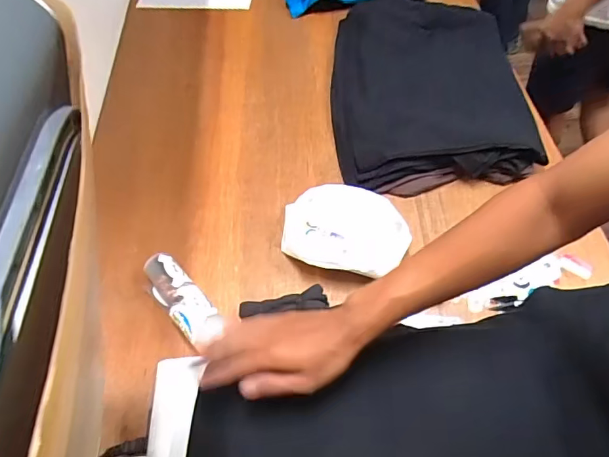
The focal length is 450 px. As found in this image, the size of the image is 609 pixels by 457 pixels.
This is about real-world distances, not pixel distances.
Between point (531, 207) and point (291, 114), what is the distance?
2.037 feet

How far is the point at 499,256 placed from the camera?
435 mm

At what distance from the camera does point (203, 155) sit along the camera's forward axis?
874mm

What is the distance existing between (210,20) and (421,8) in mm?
507

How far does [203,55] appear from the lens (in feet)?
3.627

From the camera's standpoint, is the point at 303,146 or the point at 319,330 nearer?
the point at 319,330

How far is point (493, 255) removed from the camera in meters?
0.435

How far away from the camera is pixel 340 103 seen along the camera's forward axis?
1.067 metres

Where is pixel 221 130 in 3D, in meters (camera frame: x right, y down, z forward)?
(-0.164, -0.195, 0.924)

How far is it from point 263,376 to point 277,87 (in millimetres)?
691

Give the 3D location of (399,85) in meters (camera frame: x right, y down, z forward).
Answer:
(0.227, -0.340, 1.066)

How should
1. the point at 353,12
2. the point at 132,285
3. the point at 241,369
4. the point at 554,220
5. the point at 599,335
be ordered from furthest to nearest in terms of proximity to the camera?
1. the point at 353,12
2. the point at 132,285
3. the point at 599,335
4. the point at 241,369
5. the point at 554,220

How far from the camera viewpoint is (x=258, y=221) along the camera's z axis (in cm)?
79.5

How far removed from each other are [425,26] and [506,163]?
413 mm

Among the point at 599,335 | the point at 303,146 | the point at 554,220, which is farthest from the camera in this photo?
the point at 303,146

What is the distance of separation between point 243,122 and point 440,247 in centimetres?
58.2

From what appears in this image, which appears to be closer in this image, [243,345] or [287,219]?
[243,345]

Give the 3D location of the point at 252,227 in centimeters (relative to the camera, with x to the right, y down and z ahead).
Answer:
(-8.8, -0.2, 78.7)

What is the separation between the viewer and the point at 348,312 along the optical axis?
0.493 metres

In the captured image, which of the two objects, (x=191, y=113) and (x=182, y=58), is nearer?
(x=191, y=113)

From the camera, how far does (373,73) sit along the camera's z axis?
105.0 cm

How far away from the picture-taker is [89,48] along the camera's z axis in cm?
177.2

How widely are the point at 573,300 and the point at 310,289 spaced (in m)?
0.378
